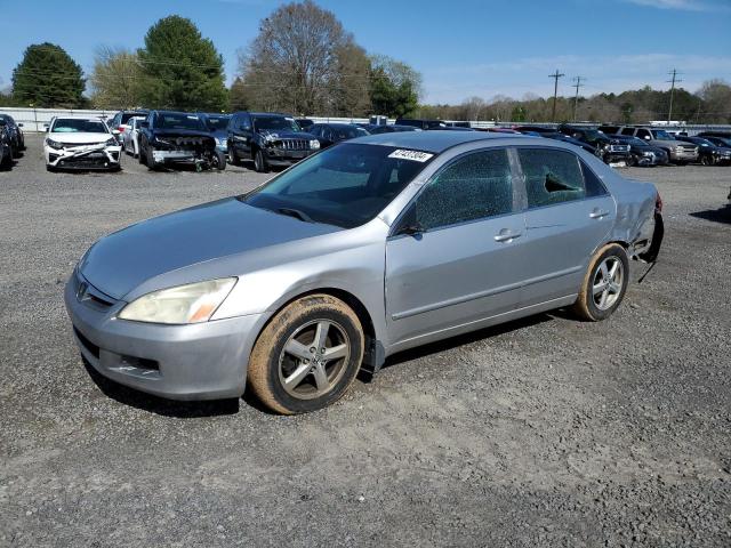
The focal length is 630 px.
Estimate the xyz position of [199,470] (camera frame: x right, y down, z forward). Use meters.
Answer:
(-0.81, 0.96, 3.06)

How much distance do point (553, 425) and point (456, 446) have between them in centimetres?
66

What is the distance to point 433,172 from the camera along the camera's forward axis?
4.19 meters

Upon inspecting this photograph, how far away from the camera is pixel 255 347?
3396 millimetres

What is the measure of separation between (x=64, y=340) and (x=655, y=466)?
3977 millimetres

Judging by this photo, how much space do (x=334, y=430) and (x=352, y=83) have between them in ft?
243

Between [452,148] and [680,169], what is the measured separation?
1036 inches

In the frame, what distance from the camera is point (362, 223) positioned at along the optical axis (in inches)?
152

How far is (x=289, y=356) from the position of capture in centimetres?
355

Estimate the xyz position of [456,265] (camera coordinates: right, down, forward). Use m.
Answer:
(0.59, -0.06, 4.12)

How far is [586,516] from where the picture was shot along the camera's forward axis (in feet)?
9.21

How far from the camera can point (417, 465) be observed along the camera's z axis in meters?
3.17

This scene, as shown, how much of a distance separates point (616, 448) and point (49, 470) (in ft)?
9.48

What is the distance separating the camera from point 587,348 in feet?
16.0

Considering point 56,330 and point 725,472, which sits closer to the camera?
point 725,472

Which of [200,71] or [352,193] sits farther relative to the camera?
[200,71]

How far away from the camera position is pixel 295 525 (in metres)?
2.68

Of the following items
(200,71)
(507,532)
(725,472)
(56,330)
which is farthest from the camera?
(200,71)

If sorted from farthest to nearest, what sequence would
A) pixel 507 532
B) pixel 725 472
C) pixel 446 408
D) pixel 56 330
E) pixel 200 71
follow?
1. pixel 200 71
2. pixel 56 330
3. pixel 446 408
4. pixel 725 472
5. pixel 507 532

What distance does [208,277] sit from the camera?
3312mm

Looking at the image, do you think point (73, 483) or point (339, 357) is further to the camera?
point (339, 357)

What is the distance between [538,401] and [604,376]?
0.72 meters

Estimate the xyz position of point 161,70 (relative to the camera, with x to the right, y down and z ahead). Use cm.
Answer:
(-2544, -2544, 7869)
